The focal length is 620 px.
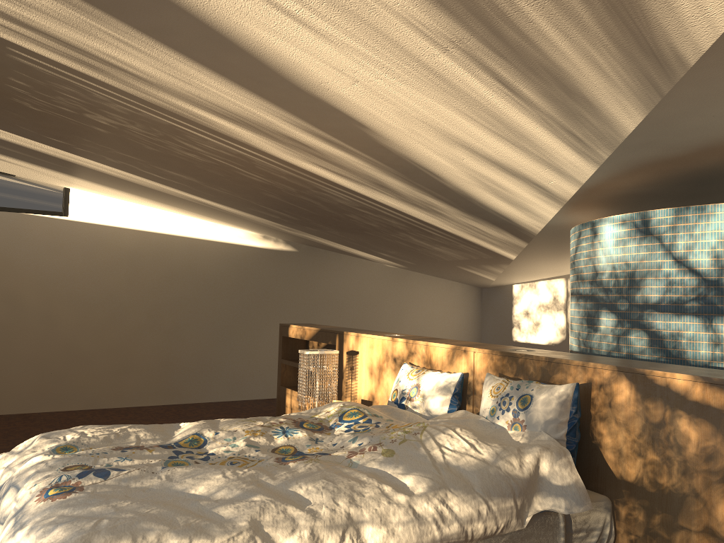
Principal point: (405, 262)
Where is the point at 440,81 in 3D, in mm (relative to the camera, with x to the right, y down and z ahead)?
(146, -760, 2633)

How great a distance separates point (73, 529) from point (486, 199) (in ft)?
10.7

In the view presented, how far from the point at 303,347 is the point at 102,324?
2.39m

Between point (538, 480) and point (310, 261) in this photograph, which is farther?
point (310, 261)

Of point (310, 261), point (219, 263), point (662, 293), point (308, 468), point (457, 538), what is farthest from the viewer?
point (310, 261)

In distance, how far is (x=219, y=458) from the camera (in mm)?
2455

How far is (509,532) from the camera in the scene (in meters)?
2.16

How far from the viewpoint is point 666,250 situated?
3.25 meters

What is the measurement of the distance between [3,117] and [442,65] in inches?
134

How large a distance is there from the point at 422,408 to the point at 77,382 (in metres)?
4.69

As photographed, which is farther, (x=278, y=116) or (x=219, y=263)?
(x=219, y=263)

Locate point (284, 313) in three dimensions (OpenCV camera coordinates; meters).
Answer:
(-1.48, 0.63, 7.61)

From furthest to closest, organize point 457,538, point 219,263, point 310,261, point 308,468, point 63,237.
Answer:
point 310,261, point 219,263, point 63,237, point 308,468, point 457,538

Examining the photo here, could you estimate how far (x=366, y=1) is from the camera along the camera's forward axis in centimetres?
211

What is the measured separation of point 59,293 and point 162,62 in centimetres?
439

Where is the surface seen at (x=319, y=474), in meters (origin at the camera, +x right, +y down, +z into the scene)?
(-0.29, 0.72, 2.11)

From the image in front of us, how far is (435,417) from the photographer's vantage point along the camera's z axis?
9.57 ft

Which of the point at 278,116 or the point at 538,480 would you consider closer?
the point at 538,480

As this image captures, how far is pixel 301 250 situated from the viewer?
7.76 metres

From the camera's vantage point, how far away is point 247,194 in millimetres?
5408

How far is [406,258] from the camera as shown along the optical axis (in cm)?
755

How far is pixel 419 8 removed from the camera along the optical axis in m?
2.10

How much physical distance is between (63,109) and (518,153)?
9.17ft
